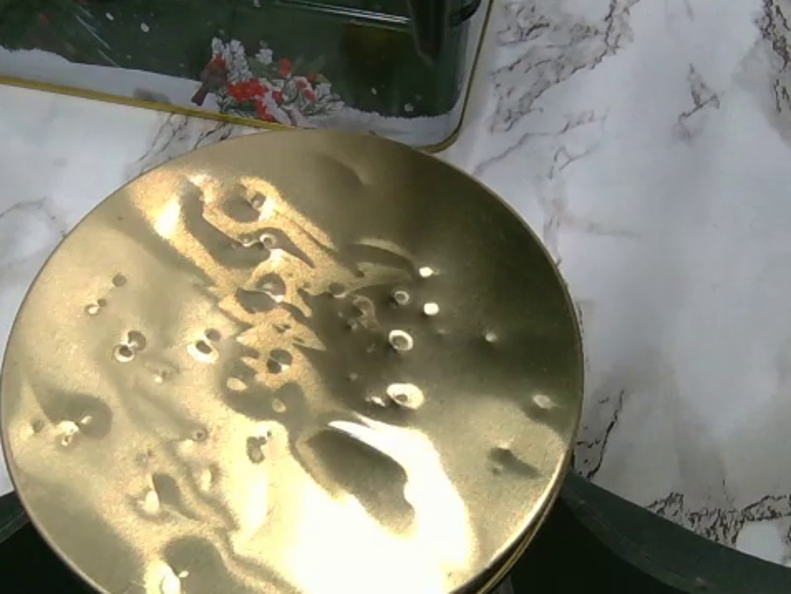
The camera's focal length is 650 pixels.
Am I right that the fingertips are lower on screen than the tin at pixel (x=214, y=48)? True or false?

True.

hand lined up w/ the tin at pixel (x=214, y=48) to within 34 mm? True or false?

False.

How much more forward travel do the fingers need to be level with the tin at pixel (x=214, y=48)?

104 mm.

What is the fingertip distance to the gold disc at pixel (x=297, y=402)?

64 mm.

